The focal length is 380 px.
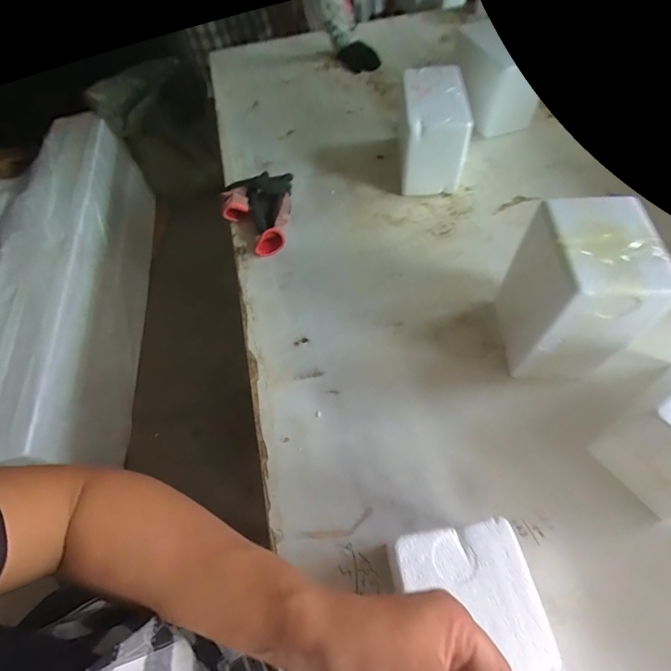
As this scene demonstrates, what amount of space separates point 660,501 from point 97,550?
58.5cm

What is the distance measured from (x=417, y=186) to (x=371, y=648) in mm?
751

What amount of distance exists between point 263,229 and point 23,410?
90.5 cm

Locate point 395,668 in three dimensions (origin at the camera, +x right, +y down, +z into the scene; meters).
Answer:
(0.029, 0.158, 0.181)

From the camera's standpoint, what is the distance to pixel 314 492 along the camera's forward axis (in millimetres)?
550

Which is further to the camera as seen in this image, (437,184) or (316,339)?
(437,184)

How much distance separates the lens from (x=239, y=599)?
214 millimetres

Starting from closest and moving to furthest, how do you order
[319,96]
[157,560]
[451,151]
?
[157,560], [451,151], [319,96]

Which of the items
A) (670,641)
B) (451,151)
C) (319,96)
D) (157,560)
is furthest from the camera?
(319,96)

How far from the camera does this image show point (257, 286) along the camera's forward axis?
2.225 ft

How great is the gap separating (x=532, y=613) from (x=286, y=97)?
1.145 m

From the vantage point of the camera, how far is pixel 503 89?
2.555 feet

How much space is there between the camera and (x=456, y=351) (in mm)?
615

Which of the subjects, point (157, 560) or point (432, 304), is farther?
point (432, 304)

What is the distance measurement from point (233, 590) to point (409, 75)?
0.863m

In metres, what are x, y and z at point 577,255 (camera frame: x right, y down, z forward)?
(0.262, -0.086, 0.412)

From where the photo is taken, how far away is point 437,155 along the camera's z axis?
70.3 cm

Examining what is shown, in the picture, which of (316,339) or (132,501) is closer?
(132,501)

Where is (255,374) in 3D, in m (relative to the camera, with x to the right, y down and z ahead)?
(-0.130, 0.063, 0.613)

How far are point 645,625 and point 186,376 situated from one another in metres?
1.478

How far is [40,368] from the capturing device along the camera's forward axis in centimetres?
102.3

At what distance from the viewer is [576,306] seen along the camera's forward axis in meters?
0.421

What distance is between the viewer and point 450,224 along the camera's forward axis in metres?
0.756
